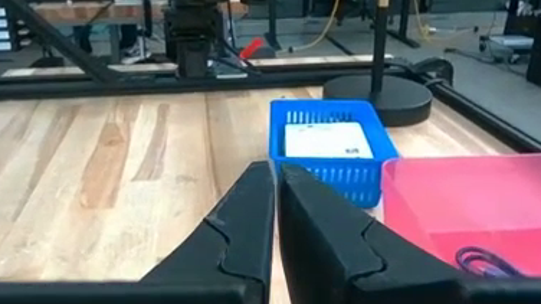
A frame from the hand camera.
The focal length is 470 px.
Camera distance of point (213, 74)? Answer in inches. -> 30.0
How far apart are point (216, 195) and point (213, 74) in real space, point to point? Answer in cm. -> 34.3
